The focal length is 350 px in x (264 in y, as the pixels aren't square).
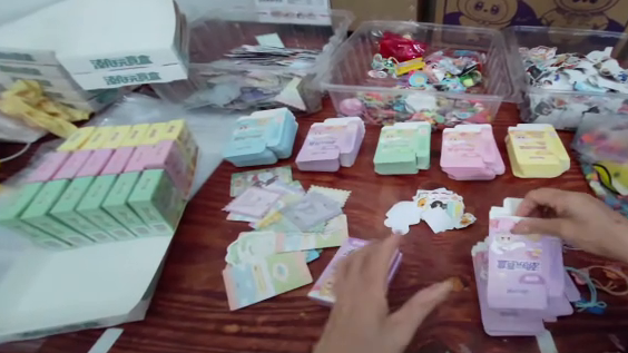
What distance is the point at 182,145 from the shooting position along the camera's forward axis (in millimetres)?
588

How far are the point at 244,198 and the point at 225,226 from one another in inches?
2.32

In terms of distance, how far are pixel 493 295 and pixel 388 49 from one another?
0.794m

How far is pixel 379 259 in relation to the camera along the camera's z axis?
29.6cm

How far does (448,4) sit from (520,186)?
2.425 ft

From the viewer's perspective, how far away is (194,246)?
534mm

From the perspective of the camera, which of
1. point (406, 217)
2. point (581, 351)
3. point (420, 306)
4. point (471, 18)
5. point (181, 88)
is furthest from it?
point (471, 18)

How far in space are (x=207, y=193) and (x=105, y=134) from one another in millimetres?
172

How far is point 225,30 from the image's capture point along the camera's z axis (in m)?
0.950

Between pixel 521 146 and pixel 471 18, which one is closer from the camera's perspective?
pixel 521 146

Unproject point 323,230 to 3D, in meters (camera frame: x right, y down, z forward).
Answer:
(0.016, 0.096, 0.496)

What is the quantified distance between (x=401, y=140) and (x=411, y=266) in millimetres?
267

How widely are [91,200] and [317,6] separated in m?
0.918

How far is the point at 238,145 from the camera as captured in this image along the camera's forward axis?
621 millimetres

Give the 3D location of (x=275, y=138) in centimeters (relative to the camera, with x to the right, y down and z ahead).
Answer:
(-5.7, -8.2, 60.4)

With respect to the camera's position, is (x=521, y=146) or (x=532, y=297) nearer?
(x=532, y=297)

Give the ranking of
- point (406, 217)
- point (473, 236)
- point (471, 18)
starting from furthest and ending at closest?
point (471, 18)
point (406, 217)
point (473, 236)

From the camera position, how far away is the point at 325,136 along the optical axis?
60.9 cm

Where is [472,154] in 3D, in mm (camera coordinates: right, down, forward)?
(245, -45, 505)

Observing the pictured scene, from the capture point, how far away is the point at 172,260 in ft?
1.732

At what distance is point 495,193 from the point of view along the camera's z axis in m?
0.498

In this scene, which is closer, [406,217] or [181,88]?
[406,217]

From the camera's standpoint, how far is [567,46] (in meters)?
0.777
